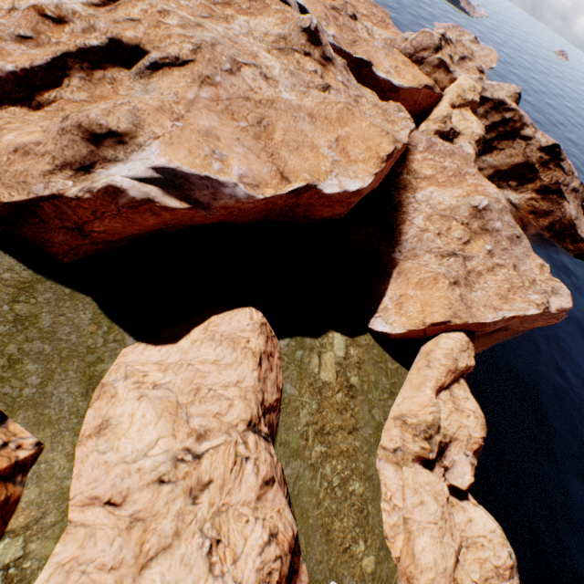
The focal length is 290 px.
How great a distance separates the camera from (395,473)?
20.3 metres

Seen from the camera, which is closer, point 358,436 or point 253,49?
point 358,436

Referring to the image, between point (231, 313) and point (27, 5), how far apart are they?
72.5 ft

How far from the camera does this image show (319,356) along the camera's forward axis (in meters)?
22.3

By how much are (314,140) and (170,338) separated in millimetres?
17699

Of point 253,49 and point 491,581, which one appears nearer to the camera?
point 491,581

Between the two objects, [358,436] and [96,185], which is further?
[358,436]

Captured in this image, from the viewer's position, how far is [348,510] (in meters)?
17.9

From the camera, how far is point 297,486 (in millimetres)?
16750

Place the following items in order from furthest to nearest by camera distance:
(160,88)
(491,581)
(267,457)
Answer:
(491,581) → (160,88) → (267,457)

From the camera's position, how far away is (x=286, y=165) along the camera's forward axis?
19297mm

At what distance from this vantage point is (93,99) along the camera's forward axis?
17.6 meters

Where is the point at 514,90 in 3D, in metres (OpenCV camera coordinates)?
(41.69, -37.75, 54.78)

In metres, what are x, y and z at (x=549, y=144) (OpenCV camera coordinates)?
(45.02, -25.74, 51.00)

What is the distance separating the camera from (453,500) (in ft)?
73.6

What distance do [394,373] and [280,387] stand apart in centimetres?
1220

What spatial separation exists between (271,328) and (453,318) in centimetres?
1659

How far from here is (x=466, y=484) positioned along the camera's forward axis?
72.0 feet

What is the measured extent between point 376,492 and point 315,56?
40.9 m

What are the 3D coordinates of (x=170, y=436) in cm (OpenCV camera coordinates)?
(-519, 616, 1245)

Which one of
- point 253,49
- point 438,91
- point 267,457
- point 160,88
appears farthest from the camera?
point 438,91

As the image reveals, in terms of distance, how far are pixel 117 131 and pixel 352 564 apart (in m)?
26.5

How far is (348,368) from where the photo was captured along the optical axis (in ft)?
76.6
